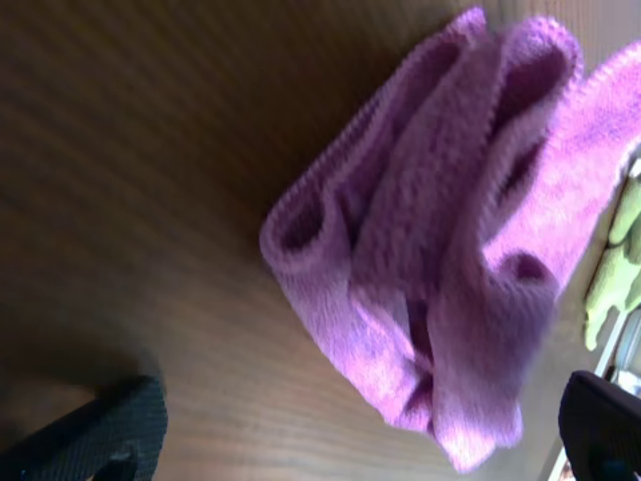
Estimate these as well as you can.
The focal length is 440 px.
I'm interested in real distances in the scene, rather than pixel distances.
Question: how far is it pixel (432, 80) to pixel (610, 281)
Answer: Around 19.5 inches, point to point.

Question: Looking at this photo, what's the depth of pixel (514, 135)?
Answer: About 3.5 inches.

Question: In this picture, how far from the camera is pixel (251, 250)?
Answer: It's roughly 4.4 inches from the lens.

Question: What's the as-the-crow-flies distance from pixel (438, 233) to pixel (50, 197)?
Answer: About 2.9 inches, straight-line.

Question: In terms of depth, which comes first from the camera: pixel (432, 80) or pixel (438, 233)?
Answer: Pixel (438, 233) is in front.

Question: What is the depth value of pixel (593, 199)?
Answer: The depth is 5.4 inches.

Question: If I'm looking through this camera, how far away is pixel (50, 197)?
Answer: Depth: 3.0 inches.

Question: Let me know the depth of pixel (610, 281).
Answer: I'd estimate 19.3 inches.

